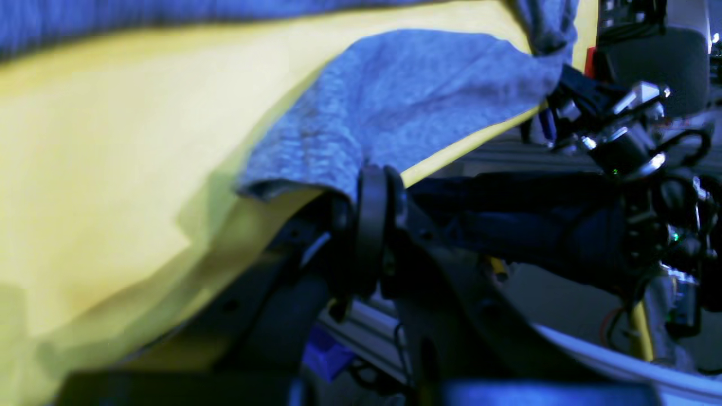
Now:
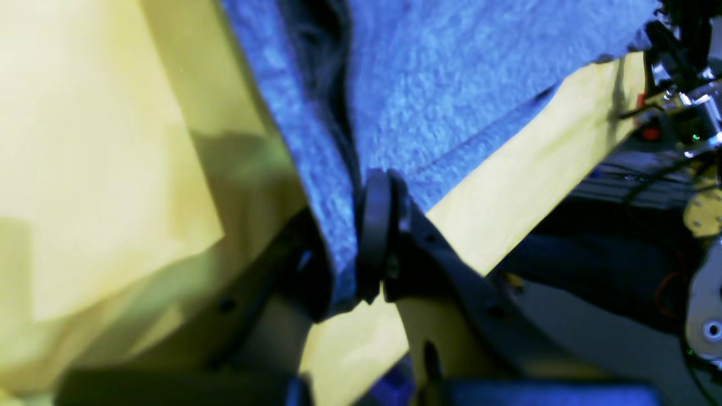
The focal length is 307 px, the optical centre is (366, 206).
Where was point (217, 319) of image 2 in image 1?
on the gripper
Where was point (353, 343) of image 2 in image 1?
[162, 212]
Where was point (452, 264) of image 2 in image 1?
on the gripper
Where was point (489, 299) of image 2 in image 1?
on the gripper
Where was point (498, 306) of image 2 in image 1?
on the gripper
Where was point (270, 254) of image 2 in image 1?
on the gripper
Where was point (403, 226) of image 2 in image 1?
on the gripper
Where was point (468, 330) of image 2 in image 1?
on the gripper
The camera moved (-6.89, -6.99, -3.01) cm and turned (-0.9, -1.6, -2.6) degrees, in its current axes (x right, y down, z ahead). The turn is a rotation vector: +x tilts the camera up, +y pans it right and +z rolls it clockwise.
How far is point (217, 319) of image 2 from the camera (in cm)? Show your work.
Match in image 1: it moves with the camera, so can't triangulate
Depth ~ 5.9 cm
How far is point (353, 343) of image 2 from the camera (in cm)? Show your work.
Match in image 1: (162, 212)
Lens distortion: small
Without the rotation = (162, 212) rotated by (0.9, 1.6, 2.6) degrees = (174, 198)
Disparity in x = 174 - 353 = -179 px
Pixels from centre = 174 - 366 = -192 px
Depth = (focal length * move right - pixels from centre * move ahead) / disparity = (307 * (-6.89) - (-192) * (-3.01)) / (-179) = (-2115.23 - 577.92) / (-179) = -2693.15 / (-179) = 15.0 cm
